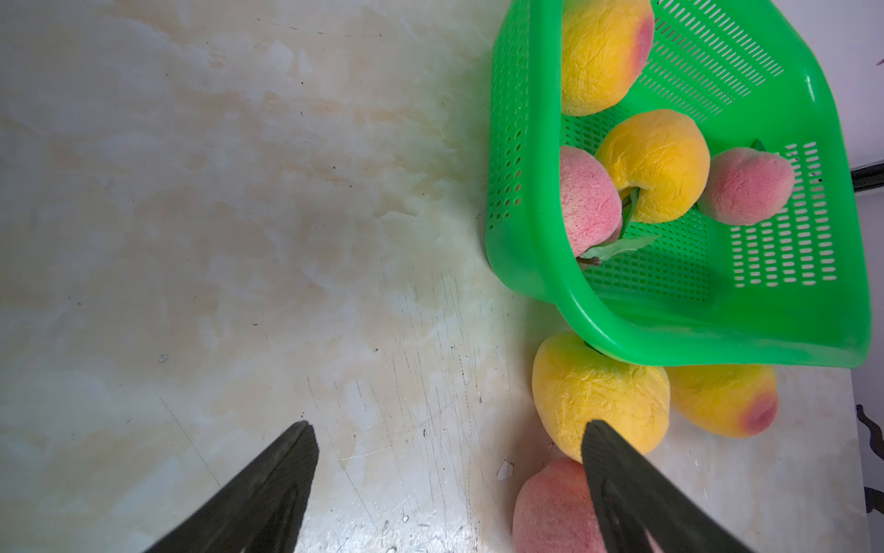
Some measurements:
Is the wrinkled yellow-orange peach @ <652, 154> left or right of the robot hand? Right.
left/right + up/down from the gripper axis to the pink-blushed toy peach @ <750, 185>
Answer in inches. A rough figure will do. Right: 11 in and up: 1 in.
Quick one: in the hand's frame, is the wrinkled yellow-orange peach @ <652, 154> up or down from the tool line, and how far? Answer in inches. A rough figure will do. Up: 2 in.
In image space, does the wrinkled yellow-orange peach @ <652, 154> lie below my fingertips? No.
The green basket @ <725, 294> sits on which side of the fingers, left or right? Right.
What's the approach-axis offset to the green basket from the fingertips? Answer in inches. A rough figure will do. 9 in.
